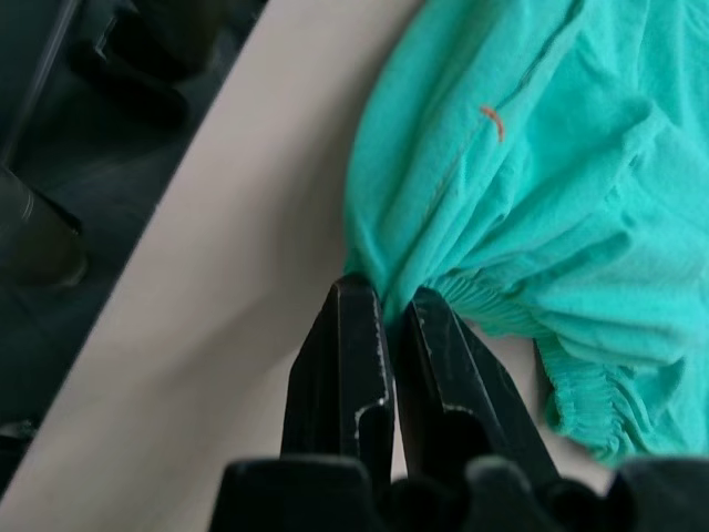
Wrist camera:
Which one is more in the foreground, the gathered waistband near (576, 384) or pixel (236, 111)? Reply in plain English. Pixel (236, 111) is closest.
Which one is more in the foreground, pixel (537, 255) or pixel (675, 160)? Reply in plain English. Pixel (537, 255) is closest.
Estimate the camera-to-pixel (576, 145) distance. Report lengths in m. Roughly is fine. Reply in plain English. Somewhere near 0.11 metres.
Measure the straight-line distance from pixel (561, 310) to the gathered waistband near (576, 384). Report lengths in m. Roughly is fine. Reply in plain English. Looks like 0.05 metres.
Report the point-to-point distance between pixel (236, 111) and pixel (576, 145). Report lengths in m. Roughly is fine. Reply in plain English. My estimate is 0.09 metres.
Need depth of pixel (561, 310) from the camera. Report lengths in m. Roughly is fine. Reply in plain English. Looks like 0.11 metres.
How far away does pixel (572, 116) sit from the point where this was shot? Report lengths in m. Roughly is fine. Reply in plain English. 0.11 metres, roughly.
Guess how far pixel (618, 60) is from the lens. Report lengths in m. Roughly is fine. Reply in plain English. Estimated at 0.12 metres.
